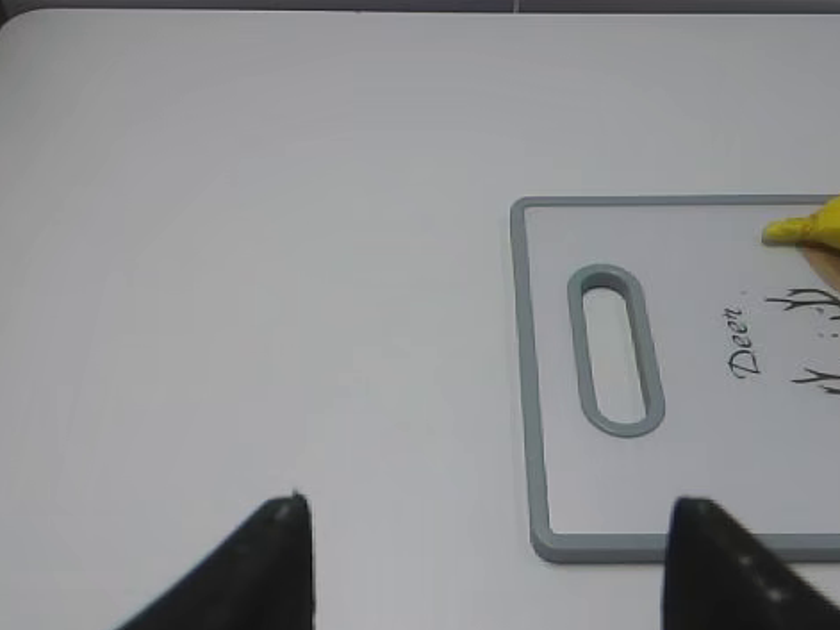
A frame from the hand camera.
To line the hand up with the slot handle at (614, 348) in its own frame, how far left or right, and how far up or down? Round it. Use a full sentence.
To center the slot handle at (614, 348) on the tool axis, the gripper moves 7 centimetres right and 9 centimetres down.

